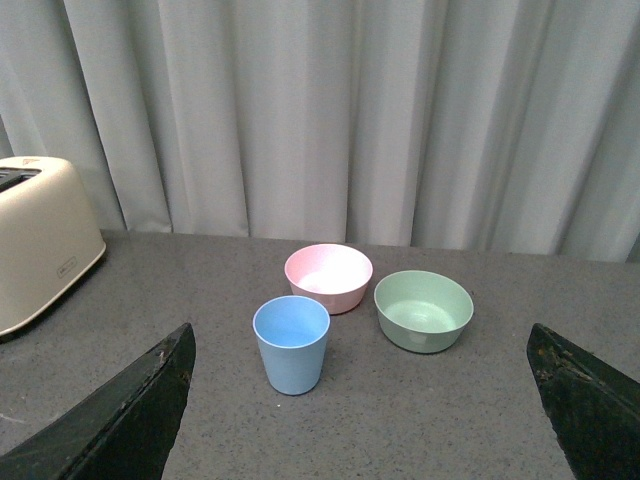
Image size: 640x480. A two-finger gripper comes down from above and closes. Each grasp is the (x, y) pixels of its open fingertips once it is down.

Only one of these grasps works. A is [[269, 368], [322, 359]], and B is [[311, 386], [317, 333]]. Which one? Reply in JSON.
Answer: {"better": "B", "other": "too_narrow"}

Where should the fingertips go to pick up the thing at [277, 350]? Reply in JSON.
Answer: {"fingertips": [[250, 362], [336, 360]]}

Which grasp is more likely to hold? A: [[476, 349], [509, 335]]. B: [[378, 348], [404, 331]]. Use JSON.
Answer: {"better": "B", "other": "misses"}

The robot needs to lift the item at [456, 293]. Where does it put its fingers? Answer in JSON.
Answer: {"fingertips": [[435, 330], [443, 361]]}

